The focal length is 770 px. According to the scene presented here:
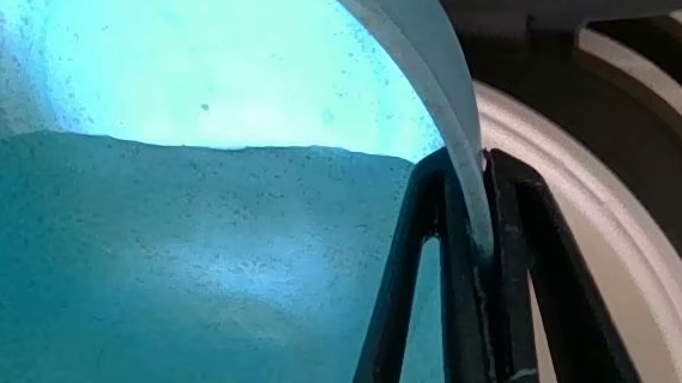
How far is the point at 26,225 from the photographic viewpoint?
0.585ft

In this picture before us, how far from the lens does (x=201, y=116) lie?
176mm

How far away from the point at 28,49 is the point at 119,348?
6.8 cm

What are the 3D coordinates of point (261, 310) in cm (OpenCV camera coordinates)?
(-1.8, 2.8, 18.2)

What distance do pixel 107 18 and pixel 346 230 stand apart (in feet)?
0.221

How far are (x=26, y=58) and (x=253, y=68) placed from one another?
0.047m

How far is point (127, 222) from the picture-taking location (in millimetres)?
184

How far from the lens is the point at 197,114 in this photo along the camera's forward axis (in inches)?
6.94

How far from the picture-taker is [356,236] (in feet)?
0.573

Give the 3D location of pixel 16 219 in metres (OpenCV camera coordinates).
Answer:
(-0.072, 0.006, 0.177)

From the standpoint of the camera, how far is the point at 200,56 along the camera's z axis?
0.167 meters

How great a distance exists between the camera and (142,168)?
0.598 feet

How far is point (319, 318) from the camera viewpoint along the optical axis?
0.177 metres

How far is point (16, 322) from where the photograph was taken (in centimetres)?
17.3

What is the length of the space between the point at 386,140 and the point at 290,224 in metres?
0.032

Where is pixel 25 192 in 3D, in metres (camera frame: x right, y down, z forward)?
(-0.070, 0.000, 0.178)

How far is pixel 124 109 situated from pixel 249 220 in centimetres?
3.7

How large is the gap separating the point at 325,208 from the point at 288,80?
0.100 feet
